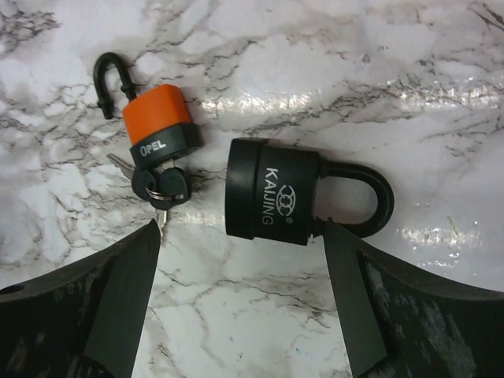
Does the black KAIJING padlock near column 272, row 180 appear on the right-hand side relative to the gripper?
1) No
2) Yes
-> 2)
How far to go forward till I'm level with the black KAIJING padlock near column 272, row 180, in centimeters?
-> 2.7 cm
